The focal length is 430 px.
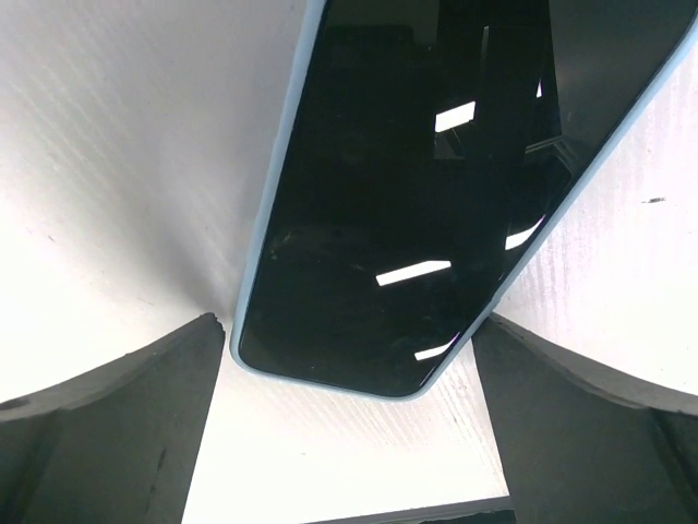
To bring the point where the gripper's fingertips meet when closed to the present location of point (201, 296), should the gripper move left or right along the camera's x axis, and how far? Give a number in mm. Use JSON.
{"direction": "left", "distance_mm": 50}

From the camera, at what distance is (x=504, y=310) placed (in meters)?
0.146

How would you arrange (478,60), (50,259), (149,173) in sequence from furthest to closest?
1. (50,259)
2. (149,173)
3. (478,60)

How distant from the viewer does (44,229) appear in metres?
0.131

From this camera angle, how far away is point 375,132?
0.328 feet

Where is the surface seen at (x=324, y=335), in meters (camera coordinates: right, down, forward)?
(-0.008, 0.022, 0.139)

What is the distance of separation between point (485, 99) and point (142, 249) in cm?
10.9

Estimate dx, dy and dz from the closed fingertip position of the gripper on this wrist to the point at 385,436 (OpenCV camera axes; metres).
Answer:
(0.018, 0.062, 0.051)

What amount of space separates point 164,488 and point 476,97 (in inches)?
4.63

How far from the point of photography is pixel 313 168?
10.6 cm

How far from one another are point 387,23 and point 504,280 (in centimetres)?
7.6

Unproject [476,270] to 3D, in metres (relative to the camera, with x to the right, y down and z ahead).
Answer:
(0.036, 0.001, 0.123)

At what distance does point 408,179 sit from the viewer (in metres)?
0.107

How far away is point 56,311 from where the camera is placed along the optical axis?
0.506 ft

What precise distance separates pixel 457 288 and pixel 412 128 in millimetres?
51

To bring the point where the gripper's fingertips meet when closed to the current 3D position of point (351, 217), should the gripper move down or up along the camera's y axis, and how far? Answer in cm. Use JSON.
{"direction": "up", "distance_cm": 3.1}

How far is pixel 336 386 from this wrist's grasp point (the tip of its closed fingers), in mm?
26

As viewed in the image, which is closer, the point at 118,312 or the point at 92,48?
the point at 92,48

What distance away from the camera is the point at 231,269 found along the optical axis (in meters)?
0.138

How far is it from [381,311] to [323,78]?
0.069 metres

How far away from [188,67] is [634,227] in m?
0.128

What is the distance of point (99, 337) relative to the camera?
0.534 ft

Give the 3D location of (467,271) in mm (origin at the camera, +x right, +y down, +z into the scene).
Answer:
(34, 1, 123)

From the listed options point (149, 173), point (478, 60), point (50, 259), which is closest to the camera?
point (478, 60)

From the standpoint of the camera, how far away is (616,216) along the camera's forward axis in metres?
0.121

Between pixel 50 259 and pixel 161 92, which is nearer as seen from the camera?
pixel 161 92
